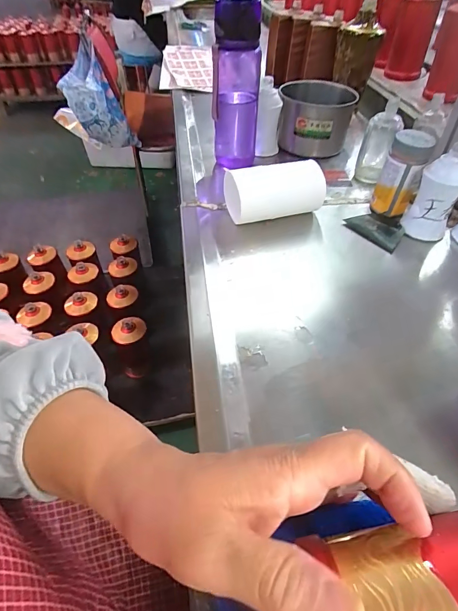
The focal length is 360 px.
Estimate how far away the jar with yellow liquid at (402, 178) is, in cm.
50.3
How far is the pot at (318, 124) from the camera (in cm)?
66.2
